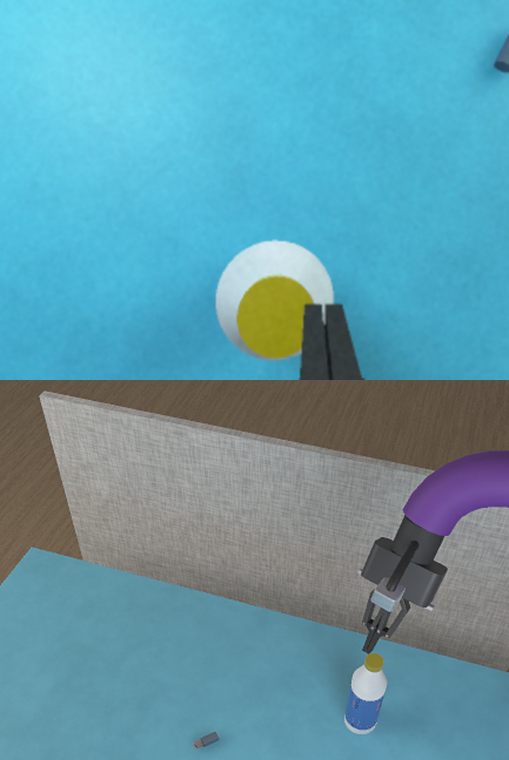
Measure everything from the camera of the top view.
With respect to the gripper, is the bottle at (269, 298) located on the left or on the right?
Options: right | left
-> left
